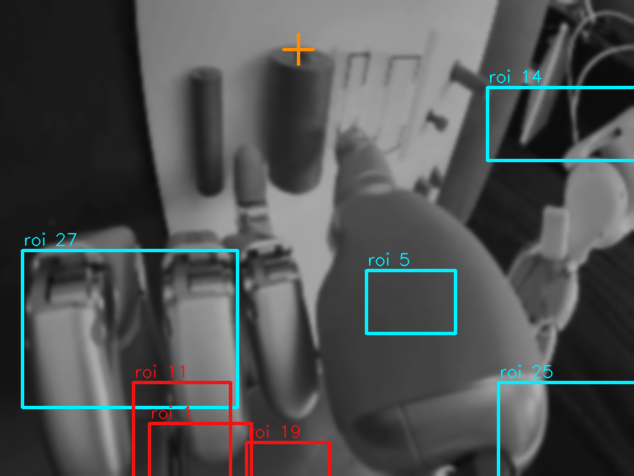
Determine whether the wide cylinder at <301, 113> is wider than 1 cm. yes
